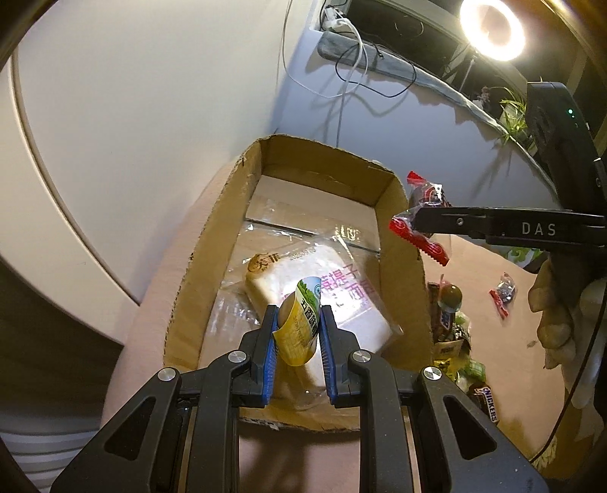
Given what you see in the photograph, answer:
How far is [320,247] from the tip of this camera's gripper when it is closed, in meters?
0.077

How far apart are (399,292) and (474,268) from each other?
0.211 m

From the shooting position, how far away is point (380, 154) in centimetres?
64.3

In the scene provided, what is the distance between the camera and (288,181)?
0.283 m

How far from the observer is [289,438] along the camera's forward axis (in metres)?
0.134

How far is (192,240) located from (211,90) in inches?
6.20

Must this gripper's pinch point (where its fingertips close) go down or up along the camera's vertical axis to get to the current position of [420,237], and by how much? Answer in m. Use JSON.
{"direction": "up", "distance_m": 0.045}

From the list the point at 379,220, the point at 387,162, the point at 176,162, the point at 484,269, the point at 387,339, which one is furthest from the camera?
the point at 387,162

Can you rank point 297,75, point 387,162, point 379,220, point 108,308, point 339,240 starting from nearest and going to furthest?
point 108,308
point 339,240
point 379,220
point 297,75
point 387,162

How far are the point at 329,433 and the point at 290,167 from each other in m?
0.282

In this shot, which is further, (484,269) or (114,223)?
(484,269)

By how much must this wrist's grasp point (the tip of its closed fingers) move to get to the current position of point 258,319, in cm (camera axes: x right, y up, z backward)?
(-3.3, -2.1, -5.1)

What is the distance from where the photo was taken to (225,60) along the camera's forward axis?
0.567 ft

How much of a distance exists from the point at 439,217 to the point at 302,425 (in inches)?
6.05

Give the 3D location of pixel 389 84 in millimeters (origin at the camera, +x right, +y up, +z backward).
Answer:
(239, 439, -465)

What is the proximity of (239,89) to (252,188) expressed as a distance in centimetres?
14.7

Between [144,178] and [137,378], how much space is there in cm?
15.5

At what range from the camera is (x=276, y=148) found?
0.252m

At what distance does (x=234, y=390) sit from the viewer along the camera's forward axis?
64 millimetres

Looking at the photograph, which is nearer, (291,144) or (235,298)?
(235,298)

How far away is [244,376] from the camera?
0.232 ft

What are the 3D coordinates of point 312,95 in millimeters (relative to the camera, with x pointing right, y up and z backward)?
(36, 431, -540)

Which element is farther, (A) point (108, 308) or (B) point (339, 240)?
(B) point (339, 240)

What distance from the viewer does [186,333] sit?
0.128 meters

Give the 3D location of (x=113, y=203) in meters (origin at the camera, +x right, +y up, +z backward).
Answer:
(-0.120, 0.031, -0.113)

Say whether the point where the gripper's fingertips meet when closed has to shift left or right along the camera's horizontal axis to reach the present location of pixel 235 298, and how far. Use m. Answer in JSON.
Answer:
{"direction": "left", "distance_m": 0.053}

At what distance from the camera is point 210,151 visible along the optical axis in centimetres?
24.9
